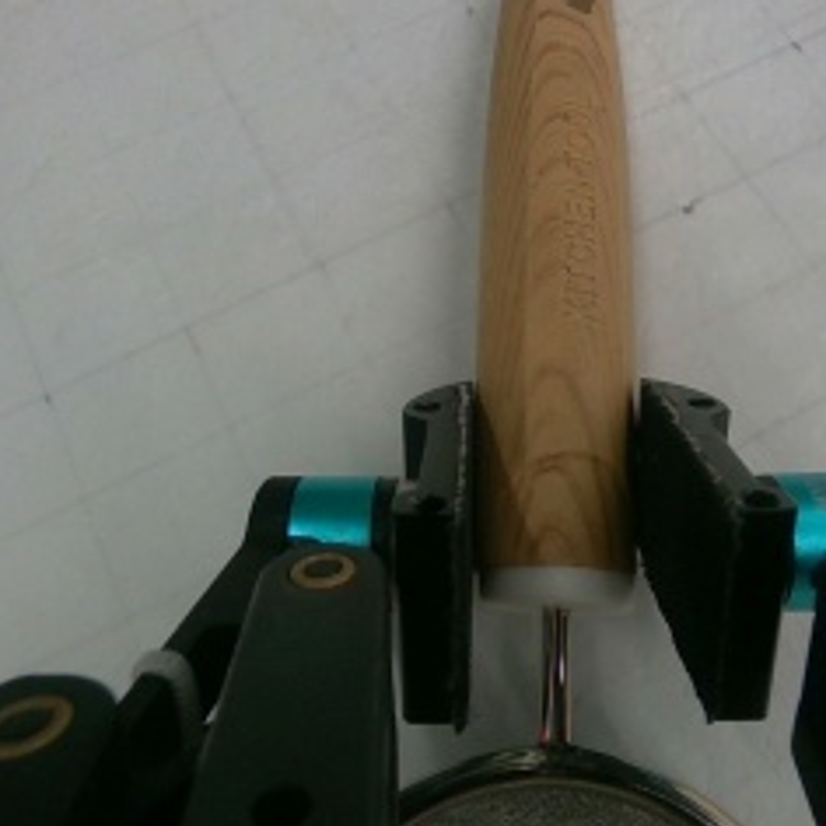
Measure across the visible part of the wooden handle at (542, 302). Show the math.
True span ≈ 1.9 cm
Opposite edges: (481, 302), (631, 302)
Apparent span = 631 - 481 = 150 px
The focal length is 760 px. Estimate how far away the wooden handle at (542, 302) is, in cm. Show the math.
Distance = focal length * true span / apparent span = 760 * 1.9 / 150 = 9.6 cm
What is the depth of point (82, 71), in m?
0.142
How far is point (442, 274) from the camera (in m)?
0.125
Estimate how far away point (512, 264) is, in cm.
9.6
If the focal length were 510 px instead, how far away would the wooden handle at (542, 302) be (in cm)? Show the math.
Distance = focal length * true span / apparent span = 510 * 1.9 / 150 = 6.5 cm
